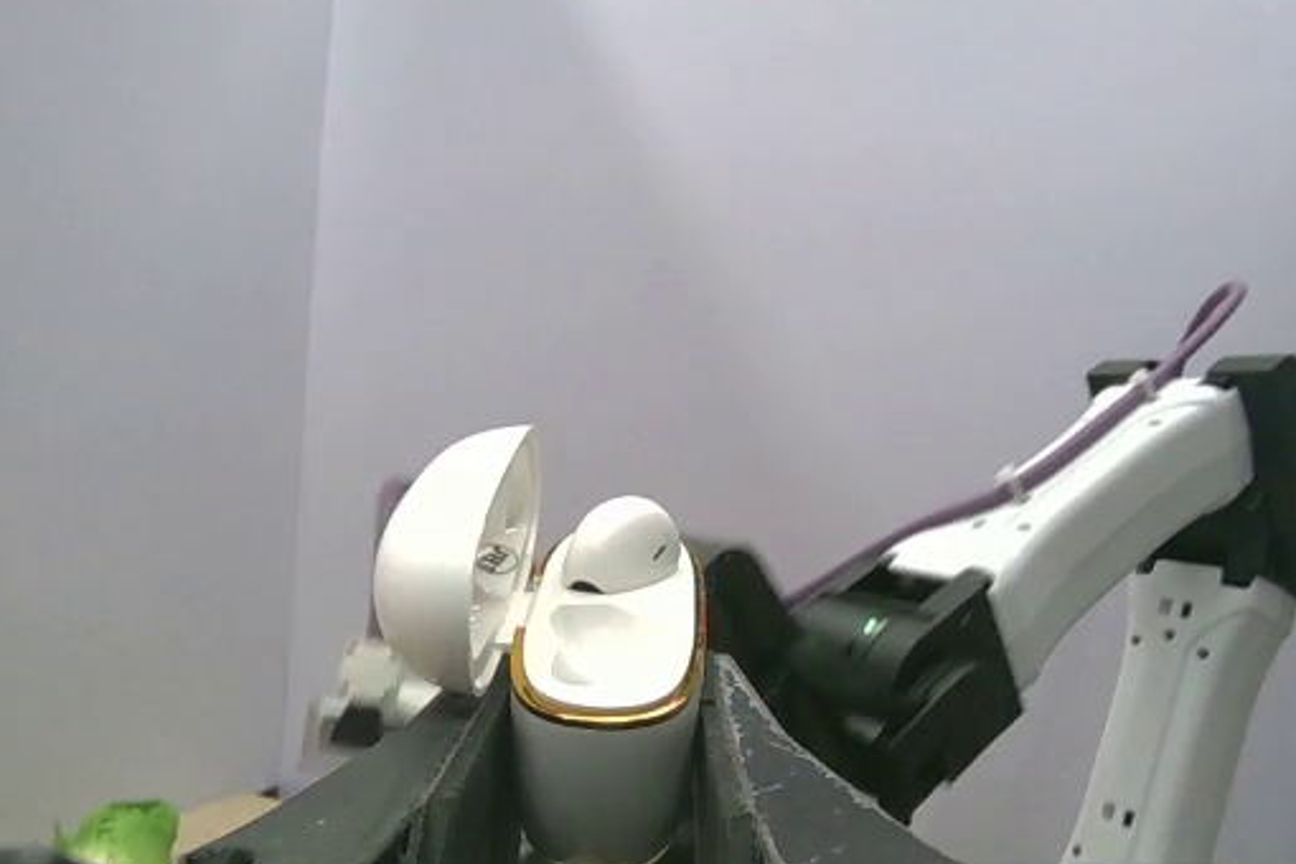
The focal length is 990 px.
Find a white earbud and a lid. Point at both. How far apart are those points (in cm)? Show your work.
White earbud: pixel (628, 545), depth ≈ 13.2 cm
Lid: pixel (453, 565), depth ≈ 11.0 cm
Gap in the image plane ≈ 1.9 cm
Depth gap = 13.2 - 11.0 = 2.2 cm
Total distance = √(gap in the image plane² + depth gap²) = √(1.9² + 2.2²) = 2.9 cm
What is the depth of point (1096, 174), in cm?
73.6
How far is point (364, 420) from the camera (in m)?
0.998
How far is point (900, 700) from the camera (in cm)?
32.9
